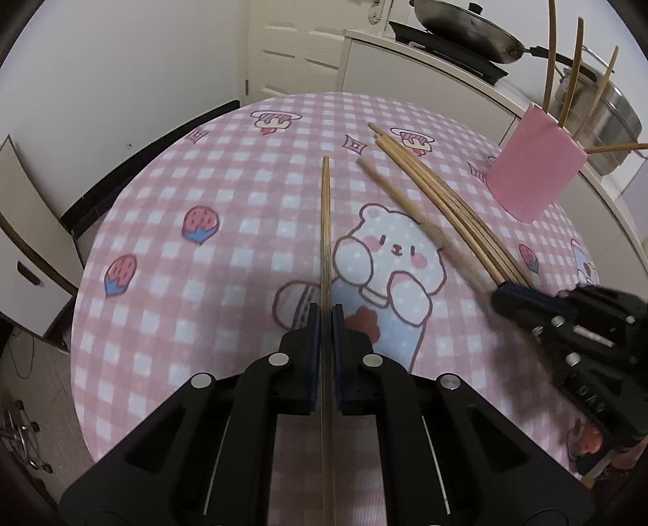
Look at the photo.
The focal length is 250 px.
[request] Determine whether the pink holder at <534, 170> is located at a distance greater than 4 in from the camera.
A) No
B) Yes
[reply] B)
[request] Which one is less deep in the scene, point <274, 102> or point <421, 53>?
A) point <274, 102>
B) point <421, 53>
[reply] A)
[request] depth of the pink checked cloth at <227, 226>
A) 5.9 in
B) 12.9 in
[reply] A)
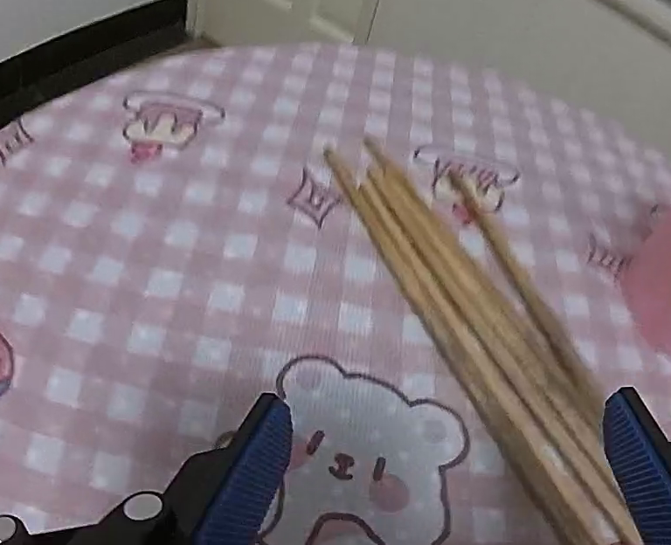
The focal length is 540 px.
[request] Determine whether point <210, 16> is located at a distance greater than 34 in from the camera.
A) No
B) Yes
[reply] B)
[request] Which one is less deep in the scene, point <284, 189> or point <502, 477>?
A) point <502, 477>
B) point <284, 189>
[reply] A)
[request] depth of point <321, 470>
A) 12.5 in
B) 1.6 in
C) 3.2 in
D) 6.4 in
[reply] D)
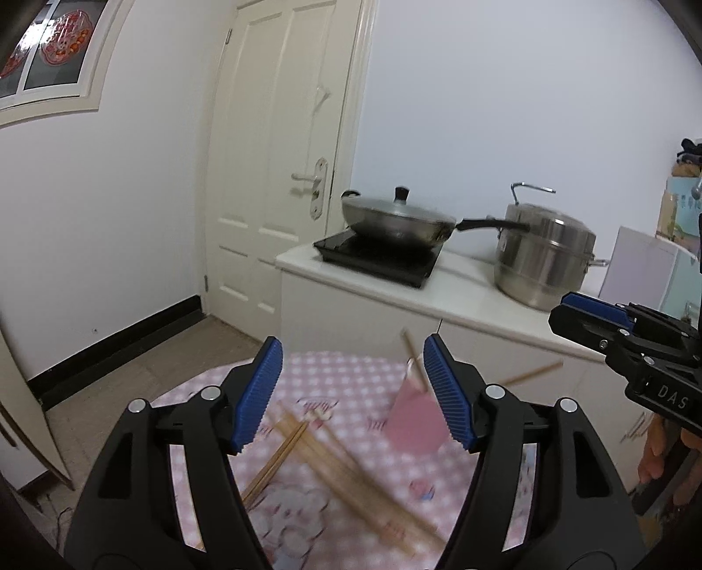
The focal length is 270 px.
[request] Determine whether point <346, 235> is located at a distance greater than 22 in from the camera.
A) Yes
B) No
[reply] A)
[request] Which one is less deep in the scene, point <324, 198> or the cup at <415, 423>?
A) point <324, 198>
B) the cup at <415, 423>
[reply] B)
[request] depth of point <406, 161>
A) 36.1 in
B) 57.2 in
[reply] A)
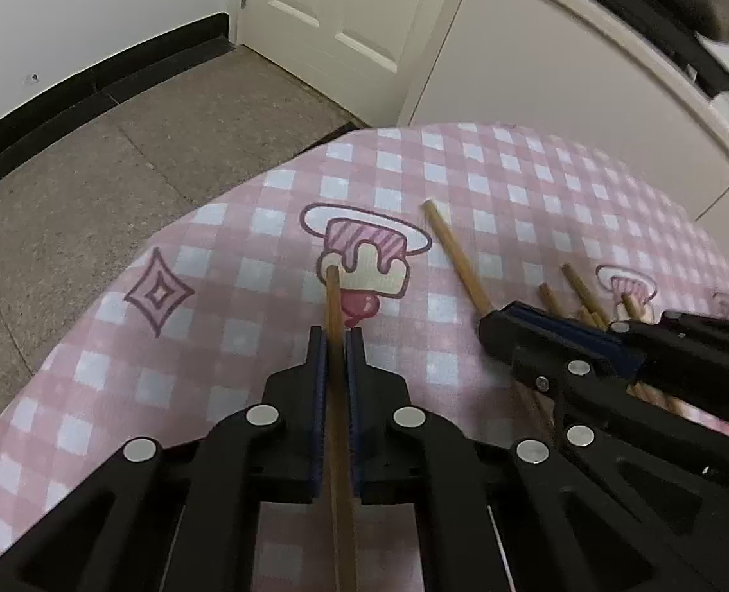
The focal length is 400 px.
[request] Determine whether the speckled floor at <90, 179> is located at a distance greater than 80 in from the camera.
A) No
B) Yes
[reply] A)
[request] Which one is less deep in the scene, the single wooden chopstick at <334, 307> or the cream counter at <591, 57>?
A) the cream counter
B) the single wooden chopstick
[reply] B)
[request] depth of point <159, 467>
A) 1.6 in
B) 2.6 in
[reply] B)
